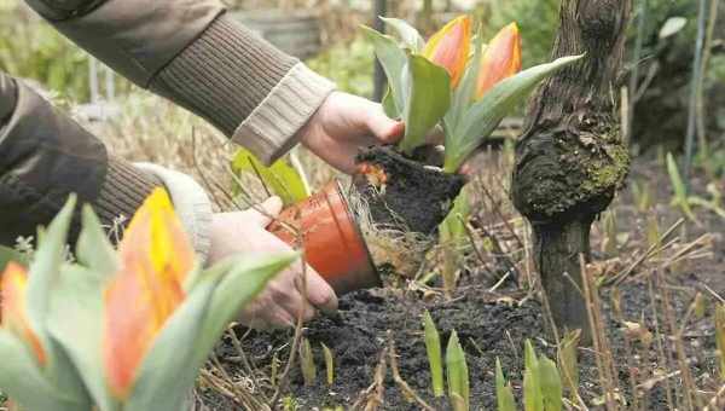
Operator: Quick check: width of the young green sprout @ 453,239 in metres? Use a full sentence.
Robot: A grasp on the young green sprout @ 453,239 requires a jaw opening of about 0.03 m.
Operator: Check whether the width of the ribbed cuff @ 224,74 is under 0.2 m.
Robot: Yep.
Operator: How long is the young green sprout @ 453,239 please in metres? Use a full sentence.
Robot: Measured along its longest side, the young green sprout @ 453,239 is about 0.11 m.
